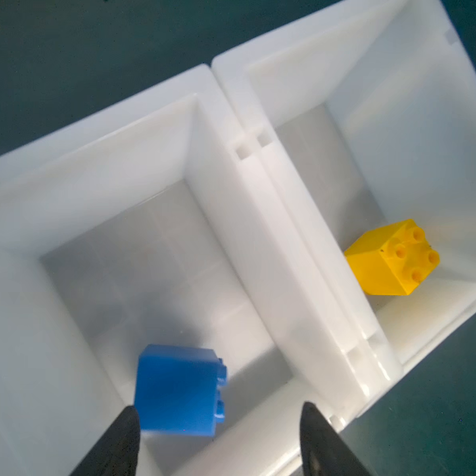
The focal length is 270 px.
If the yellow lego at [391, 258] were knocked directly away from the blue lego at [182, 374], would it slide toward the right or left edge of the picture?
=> right
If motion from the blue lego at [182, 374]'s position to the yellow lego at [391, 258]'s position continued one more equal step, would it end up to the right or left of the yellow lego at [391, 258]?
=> right
